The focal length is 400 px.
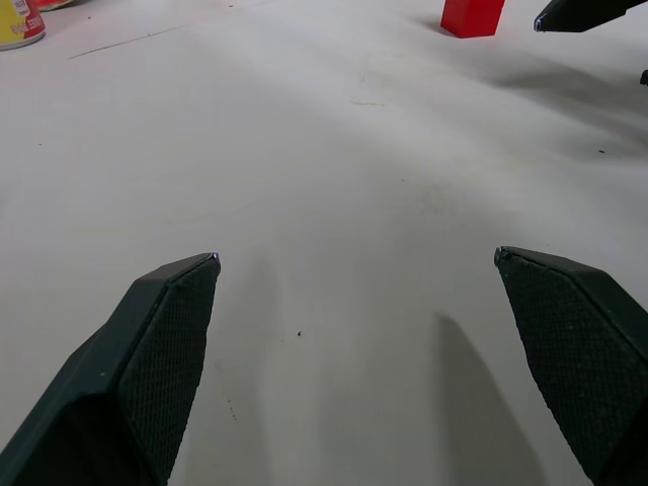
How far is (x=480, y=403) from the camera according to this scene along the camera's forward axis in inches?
4.11

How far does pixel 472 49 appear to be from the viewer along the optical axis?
27.3cm

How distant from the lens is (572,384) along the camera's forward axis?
71 mm

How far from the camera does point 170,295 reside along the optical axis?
72mm

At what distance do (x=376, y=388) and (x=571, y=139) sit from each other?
0.169 m

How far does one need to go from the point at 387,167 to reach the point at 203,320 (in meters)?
0.116

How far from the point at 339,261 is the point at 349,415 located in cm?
5.3

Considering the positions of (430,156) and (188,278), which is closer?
(188,278)

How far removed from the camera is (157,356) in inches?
2.58

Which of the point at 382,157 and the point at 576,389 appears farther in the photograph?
the point at 382,157

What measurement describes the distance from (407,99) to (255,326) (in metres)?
0.160

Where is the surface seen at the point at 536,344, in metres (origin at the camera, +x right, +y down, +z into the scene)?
(0.045, 0.021, 0.083)

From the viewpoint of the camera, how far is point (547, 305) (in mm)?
79

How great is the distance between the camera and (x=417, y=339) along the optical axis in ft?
0.388

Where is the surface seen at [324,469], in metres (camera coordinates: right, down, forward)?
(0.000, 0.054, 0.094)

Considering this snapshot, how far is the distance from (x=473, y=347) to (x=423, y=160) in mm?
95

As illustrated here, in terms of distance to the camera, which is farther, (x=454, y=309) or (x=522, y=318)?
(x=454, y=309)

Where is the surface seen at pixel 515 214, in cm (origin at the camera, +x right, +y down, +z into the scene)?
(7.6, -1.2, 15.8)

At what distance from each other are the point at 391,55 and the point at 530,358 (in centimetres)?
23.3

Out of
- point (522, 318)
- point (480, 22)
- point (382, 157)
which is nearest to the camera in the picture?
point (522, 318)

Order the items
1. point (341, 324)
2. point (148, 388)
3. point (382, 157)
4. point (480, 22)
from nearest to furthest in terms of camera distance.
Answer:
point (148, 388)
point (341, 324)
point (382, 157)
point (480, 22)

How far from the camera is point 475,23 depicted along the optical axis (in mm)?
278

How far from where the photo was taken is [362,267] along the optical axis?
13.7 centimetres
